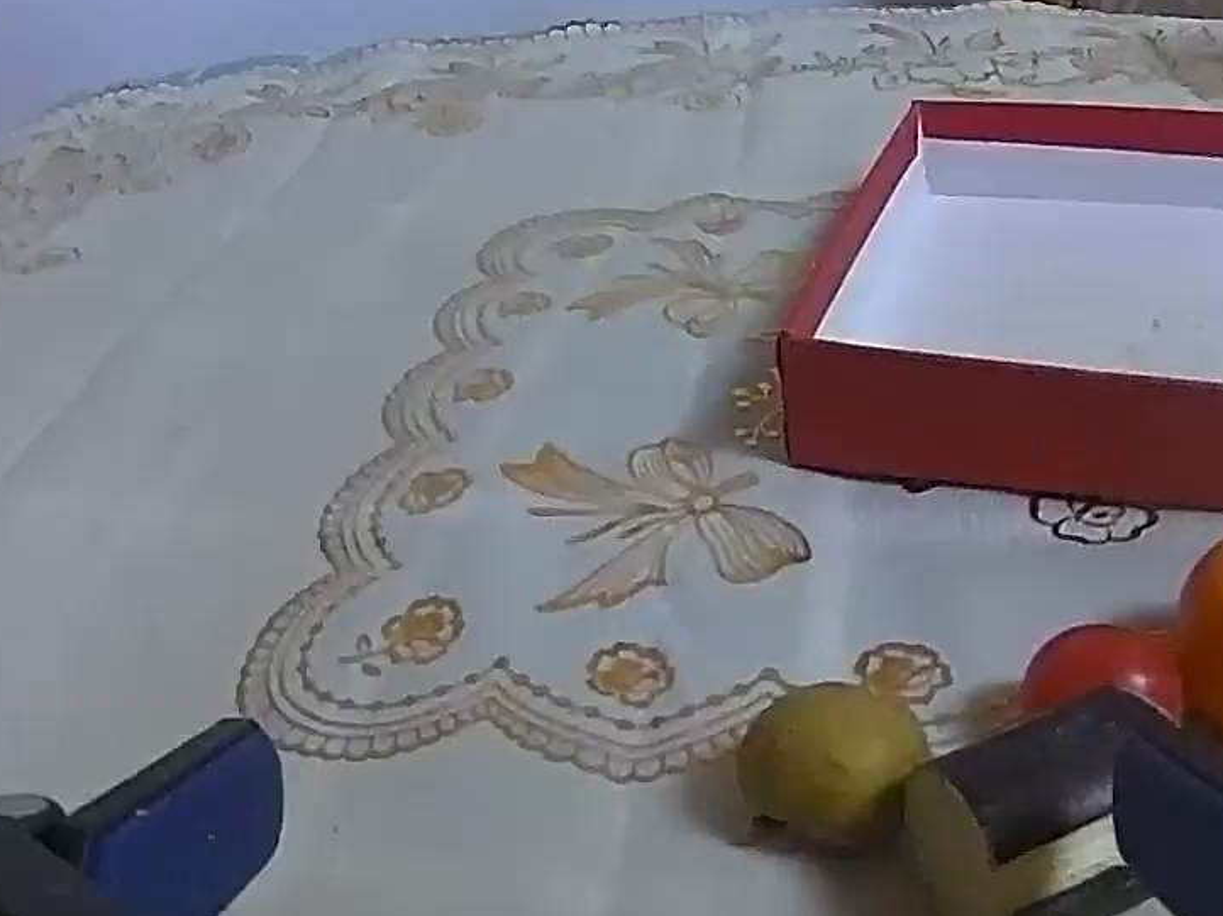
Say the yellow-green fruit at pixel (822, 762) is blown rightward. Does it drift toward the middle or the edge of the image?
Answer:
The edge
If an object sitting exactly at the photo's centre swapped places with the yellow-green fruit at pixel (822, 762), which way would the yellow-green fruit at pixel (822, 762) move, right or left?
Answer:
Left
